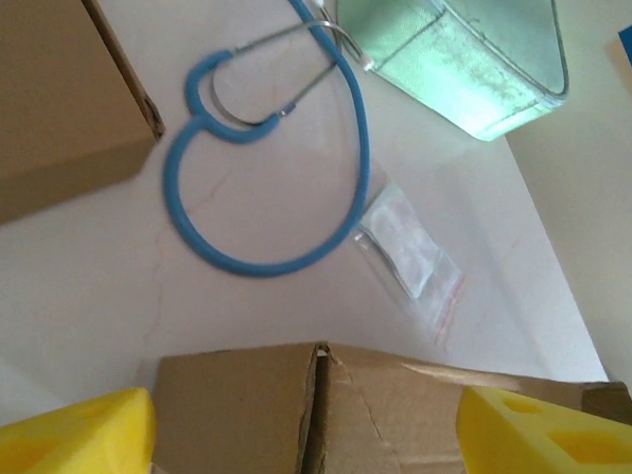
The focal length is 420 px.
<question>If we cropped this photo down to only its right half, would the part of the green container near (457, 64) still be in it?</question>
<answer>yes</answer>
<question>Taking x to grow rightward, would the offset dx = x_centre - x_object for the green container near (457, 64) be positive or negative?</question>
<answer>negative</answer>
